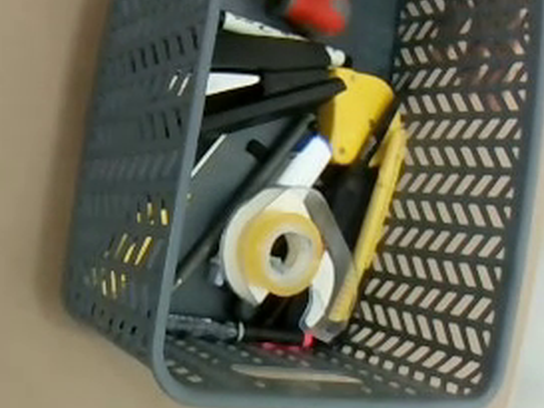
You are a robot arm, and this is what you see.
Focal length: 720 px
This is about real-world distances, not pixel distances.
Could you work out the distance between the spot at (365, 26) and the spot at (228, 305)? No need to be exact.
They're about 190 millimetres apart.
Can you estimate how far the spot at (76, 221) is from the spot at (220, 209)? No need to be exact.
Somewhere around 77 millimetres.
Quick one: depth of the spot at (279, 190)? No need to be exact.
384 millimetres or so.
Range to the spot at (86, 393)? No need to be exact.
Maybe 361 millimetres.
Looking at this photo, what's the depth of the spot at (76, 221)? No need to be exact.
It's 350 millimetres away.
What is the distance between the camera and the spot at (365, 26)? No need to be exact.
About 434 millimetres from the camera.
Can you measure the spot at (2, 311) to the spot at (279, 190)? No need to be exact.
My estimate is 160 millimetres.
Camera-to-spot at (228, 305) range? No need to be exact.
385 millimetres.
